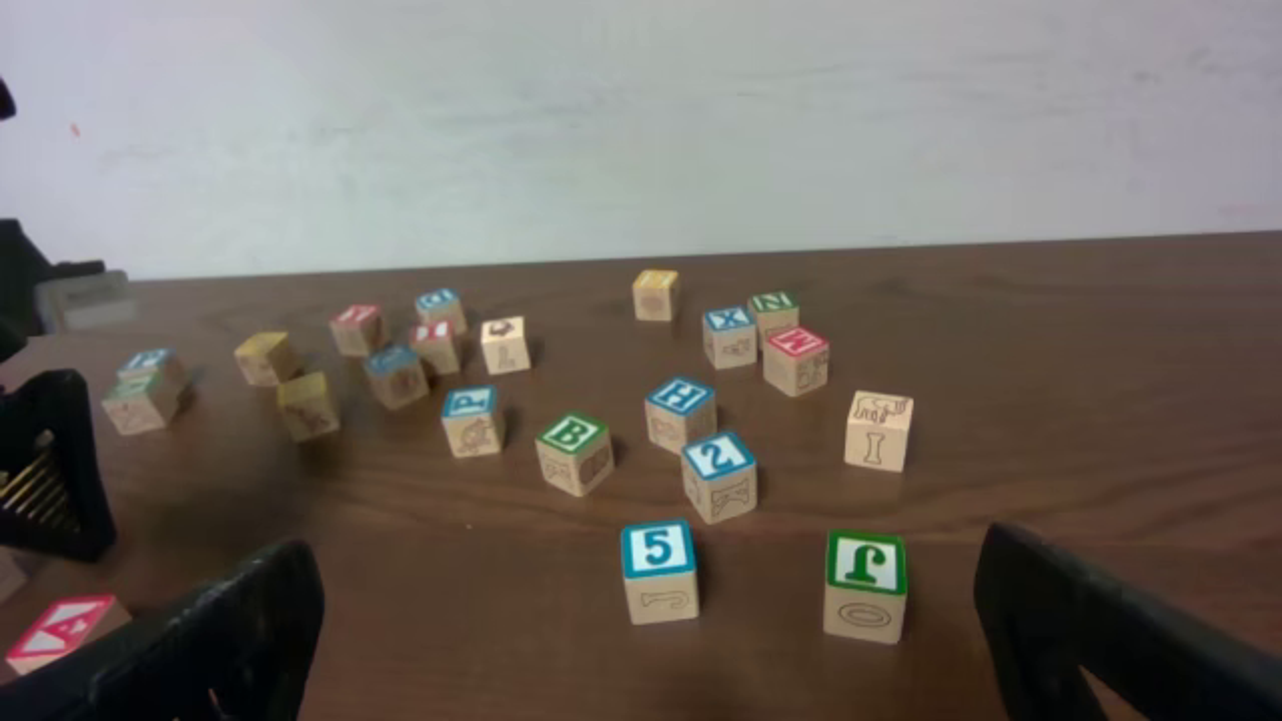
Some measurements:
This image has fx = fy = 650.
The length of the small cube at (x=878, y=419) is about 3.9 cm.
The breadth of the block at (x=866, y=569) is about 2.9 cm.
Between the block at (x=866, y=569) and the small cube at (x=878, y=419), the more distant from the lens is the small cube.
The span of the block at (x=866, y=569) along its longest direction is 4.1 cm.
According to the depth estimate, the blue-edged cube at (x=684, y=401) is 36.2 cm from the camera.
